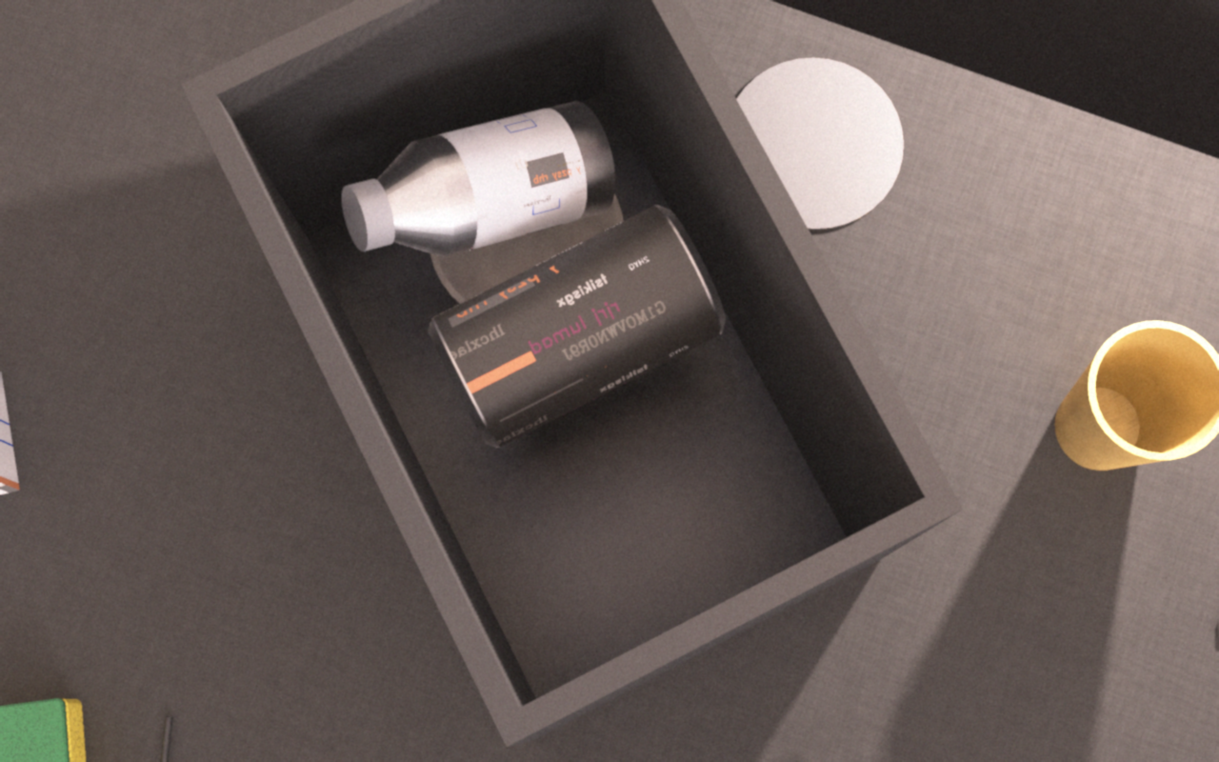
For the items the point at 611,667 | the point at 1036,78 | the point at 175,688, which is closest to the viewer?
the point at 611,667

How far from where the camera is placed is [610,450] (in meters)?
0.921

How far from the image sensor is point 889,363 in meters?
0.932

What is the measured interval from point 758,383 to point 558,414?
0.163 meters

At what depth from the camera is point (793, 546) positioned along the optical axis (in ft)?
2.989

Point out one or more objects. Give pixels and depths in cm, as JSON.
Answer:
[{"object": "can", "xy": [578, 325], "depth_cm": 77.5}, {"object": "bottle", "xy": [487, 184], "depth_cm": 78.9}]

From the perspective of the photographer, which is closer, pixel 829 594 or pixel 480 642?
pixel 480 642

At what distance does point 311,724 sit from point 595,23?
1.237 feet

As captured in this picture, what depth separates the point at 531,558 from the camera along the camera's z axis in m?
0.910

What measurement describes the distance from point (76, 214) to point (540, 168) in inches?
11.58

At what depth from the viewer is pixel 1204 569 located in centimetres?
91.1

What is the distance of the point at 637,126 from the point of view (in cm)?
91.6

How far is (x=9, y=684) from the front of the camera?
0.902 meters

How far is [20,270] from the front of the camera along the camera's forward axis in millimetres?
943

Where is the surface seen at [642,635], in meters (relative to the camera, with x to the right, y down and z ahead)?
(0.017, 0.129, 0.903)

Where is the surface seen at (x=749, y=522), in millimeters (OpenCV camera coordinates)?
(72, 73, 913)

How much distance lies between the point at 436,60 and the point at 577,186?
8.6 cm

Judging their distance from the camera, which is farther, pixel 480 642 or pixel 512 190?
pixel 512 190
